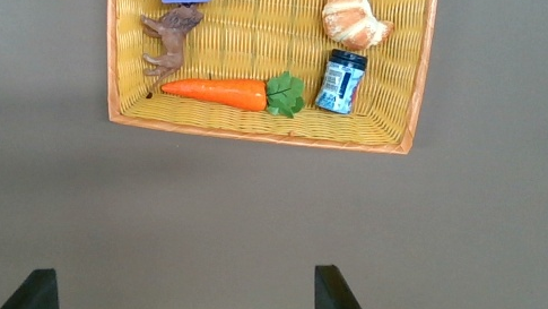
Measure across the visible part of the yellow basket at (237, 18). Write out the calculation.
Actual span: about 38.7 cm
Endpoints: (108, 6), (431, 36)
Span in pixels = sqrt((431 - 108)^2 + (36 - 6)^2) = 324 px
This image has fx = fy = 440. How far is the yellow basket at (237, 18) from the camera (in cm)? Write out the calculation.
Distance = focal length * actual span / span in pixels = 440 * 38.7 / 324 = 52.6 cm
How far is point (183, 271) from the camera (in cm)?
64.3
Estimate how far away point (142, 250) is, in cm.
64.0
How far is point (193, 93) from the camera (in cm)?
58.0
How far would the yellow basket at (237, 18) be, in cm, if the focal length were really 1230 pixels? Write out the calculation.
Distance = focal length * actual span / span in pixels = 1230 * 38.7 / 324 = 146.9 cm
